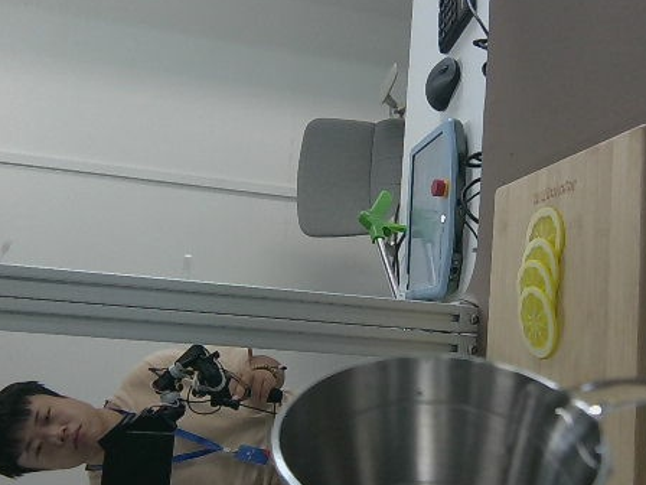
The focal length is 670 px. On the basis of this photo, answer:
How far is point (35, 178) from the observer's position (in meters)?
2.572

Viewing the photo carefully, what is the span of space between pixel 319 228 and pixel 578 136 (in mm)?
1684

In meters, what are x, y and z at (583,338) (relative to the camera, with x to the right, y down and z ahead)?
(0.193, 0.071, 0.485)

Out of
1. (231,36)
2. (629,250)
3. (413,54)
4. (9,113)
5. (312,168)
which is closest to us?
(629,250)

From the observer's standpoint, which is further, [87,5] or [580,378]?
[87,5]

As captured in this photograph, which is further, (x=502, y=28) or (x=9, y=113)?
(x=9, y=113)

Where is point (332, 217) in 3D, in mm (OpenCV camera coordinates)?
(32, -84, 2244)

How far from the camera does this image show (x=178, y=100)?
270.8 centimetres

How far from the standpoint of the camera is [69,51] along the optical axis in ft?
8.762

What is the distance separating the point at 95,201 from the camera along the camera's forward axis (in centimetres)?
259.7

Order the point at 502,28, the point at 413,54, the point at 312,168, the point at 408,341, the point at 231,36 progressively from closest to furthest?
the point at 408,341, the point at 502,28, the point at 413,54, the point at 312,168, the point at 231,36

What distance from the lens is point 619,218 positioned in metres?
0.456

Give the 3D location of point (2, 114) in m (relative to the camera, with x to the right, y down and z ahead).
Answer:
(-1.190, -0.474, 2.593)

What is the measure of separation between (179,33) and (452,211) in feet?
6.638

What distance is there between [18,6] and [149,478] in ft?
7.007

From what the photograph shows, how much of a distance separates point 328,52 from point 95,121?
38.33 inches

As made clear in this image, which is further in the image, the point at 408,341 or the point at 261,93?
the point at 261,93

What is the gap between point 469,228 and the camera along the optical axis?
3.407ft

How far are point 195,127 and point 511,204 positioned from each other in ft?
7.288

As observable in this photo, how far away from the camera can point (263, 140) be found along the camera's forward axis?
2744 mm

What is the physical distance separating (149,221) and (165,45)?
2.342 ft

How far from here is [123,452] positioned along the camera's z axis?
1223mm

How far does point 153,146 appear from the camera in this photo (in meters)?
2.664
